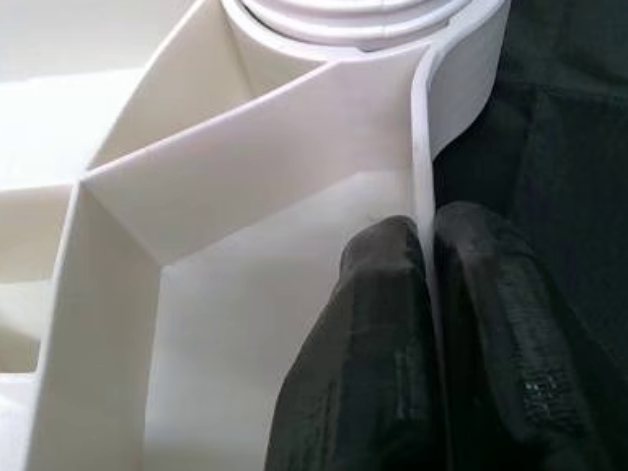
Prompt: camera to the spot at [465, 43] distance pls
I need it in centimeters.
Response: Depth: 11.6 centimeters.

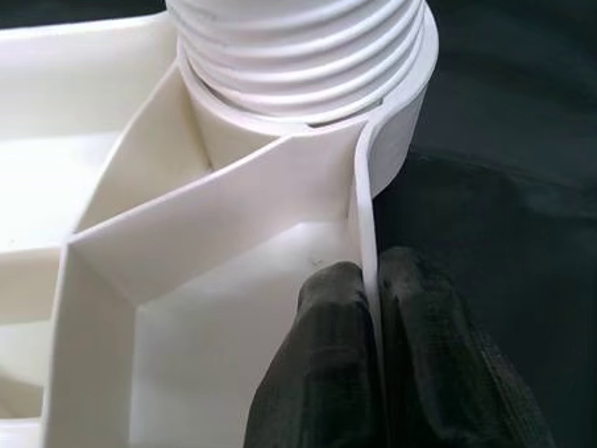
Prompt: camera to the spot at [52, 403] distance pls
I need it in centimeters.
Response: Depth: 11.1 centimeters.

